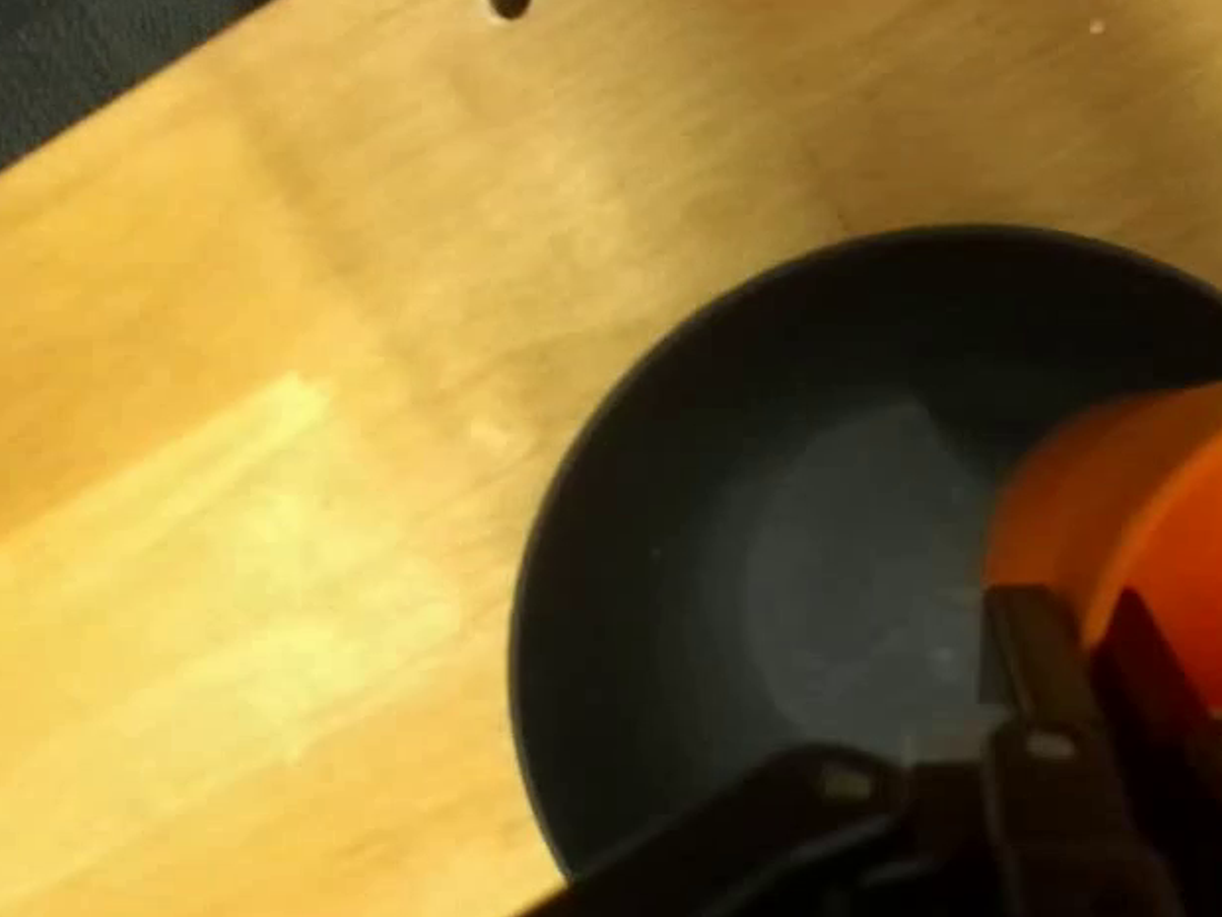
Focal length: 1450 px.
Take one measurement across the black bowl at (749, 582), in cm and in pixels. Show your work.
Real span ≈ 15.9 cm
Edges: (552, 845), (1078, 239)
Span in pixels = sqrt((1078 - 552)^2 + (845 - 239)^2) = 802 px
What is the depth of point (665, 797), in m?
0.321
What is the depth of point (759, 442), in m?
0.318
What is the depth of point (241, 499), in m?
0.341
